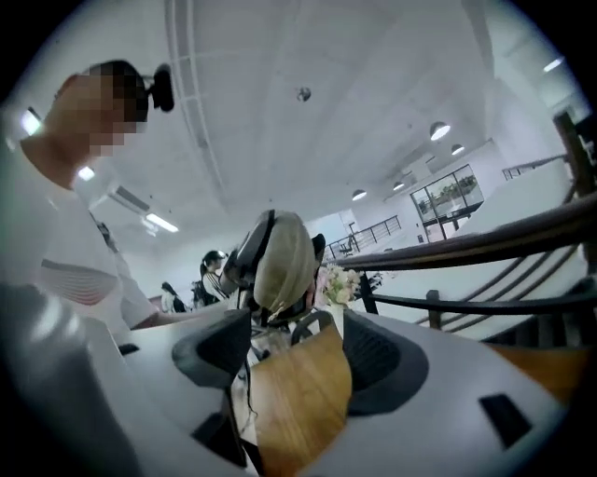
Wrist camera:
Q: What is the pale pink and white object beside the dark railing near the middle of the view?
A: It is a bunch of flowers.
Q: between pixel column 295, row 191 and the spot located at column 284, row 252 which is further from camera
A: pixel column 295, row 191
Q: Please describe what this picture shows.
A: A wide-angle view shows a bright white indoor space with a gripper's dark fingers over a wooden surface, a person in a white top on the left, other people in the background, flowers, and dark railings on the right.
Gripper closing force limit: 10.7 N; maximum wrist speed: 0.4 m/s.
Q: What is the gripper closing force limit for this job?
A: 10.7 N
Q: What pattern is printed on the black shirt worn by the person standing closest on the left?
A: The shirt worn by that person is white, not black.
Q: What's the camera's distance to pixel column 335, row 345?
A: 0.49 meters
